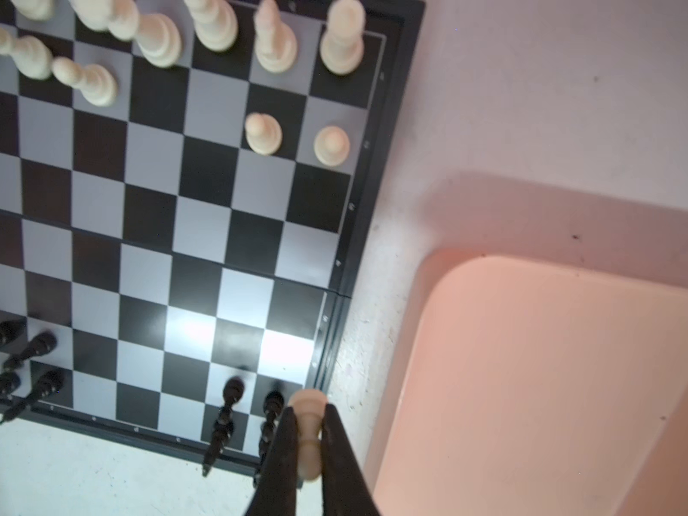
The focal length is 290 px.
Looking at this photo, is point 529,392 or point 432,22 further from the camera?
point 529,392

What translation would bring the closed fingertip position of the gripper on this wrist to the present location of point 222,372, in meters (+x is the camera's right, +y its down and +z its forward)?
(-0.057, 0.012, 0.066)

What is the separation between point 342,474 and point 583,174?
0.181 metres

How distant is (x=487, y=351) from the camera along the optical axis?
0.185 m

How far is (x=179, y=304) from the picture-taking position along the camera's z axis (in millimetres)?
148

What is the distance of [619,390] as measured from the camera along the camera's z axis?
0.197 m

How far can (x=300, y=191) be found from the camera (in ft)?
0.455

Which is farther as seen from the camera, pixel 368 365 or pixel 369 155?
pixel 368 365

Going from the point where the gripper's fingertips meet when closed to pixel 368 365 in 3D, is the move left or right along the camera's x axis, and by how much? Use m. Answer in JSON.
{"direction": "right", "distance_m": 0.027}

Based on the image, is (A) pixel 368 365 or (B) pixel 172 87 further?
(A) pixel 368 365

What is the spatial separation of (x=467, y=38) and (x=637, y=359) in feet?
0.639

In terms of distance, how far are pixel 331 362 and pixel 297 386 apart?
0.98 inches

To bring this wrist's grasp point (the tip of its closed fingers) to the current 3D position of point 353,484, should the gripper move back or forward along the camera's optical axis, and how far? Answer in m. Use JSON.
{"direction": "back", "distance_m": 0.030}

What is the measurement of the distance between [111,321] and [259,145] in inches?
4.97

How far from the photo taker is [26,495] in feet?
0.658

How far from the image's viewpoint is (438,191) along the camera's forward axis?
163 millimetres

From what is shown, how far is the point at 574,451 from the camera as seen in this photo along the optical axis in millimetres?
206

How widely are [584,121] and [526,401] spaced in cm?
15.1

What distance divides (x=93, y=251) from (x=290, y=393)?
0.130m

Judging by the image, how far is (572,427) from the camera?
20.1cm

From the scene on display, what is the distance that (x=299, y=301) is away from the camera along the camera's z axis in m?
0.152

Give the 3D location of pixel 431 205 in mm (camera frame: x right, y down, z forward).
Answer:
(46, -27, 165)

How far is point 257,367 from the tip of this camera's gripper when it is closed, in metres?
0.077

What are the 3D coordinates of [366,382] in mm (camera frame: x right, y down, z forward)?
(13, 74, 189)

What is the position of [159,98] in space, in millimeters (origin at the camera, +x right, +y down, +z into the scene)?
(-86, -70, 125)
